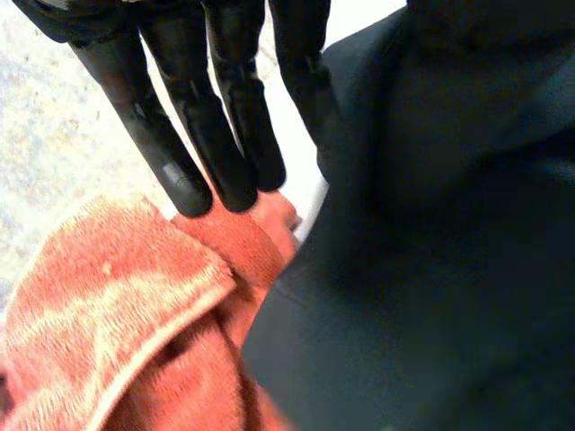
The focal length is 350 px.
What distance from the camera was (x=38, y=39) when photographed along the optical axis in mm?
446

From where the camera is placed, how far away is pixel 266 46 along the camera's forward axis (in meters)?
0.57
